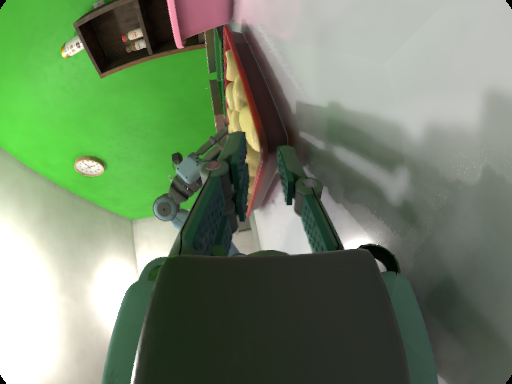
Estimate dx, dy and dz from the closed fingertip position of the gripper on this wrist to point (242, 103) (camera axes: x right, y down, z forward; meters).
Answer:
(-0.020, -0.085, 0.068)

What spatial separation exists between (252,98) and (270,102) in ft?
0.078

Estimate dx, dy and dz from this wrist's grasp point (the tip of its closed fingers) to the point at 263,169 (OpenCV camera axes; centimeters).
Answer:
(0.2, -0.3, 3.0)

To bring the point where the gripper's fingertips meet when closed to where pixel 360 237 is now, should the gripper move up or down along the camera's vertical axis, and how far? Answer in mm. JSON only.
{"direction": "down", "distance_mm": 40}

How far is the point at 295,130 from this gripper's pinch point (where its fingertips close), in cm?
4.4

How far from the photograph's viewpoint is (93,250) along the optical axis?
166.7 centimetres

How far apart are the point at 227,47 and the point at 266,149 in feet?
0.770

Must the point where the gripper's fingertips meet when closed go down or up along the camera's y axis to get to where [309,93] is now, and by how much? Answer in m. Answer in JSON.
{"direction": "up", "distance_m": 0.047}

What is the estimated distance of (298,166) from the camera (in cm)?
11.4

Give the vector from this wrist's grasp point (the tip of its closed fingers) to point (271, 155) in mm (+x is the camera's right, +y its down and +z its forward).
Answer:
(8, -15, 30)

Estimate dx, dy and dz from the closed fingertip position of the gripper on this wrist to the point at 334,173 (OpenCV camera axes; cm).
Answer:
(4.0, 0.6, -2.9)

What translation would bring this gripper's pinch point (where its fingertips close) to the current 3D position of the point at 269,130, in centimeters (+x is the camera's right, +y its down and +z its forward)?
(0.6, -3.5, 2.2)

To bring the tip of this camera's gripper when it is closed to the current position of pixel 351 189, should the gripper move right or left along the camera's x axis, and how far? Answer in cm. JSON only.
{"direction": "right", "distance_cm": 4.4}

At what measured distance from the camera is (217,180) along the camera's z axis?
0.083m

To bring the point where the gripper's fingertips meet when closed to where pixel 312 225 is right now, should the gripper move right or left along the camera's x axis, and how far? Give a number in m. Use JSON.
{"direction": "right", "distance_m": 0.020}

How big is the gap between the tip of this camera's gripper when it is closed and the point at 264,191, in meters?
0.142

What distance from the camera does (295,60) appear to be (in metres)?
0.110

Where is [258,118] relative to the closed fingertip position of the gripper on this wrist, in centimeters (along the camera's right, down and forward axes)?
(-0.3, -4.3, 1.3)

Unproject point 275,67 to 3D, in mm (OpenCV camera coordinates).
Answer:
(18, -114, 148)

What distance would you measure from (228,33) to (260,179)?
20.5cm
